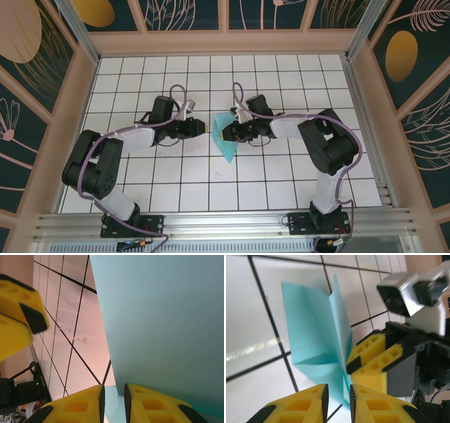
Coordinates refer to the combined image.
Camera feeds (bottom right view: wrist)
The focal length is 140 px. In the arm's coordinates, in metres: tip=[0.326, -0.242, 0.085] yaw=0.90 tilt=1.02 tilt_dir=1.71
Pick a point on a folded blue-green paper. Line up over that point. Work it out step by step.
Folded blue-green paper: pixel (313, 325)
Going straight down, the gripper lands at: (285, 382)
Offset right in the picture ≈ 0.031 m
Offset up in the picture ≈ 0.068 m
Picture right, in the arm's axes = (cos(yaw), sin(yaw)) = (cos(0.90), sin(0.90)) = (0.622, 0.783)
Picture up, in the arm's axes = (-sin(yaw), cos(yaw)) = (-0.783, 0.622)
Move = offset right × picture right + offset up × picture up = 0.031 × (0.622, 0.783) + 0.068 × (-0.783, 0.622) = (-0.034, 0.067) m
Target = tip + move = (0.326, -0.242) + (-0.034, 0.067) = (0.292, -0.175) m
Distance to move = √((-0.034)² + 0.067²) = 0.075 m
Lined up to begin with (within 0.02 m)? 0.075 ≥ 0.02, so no
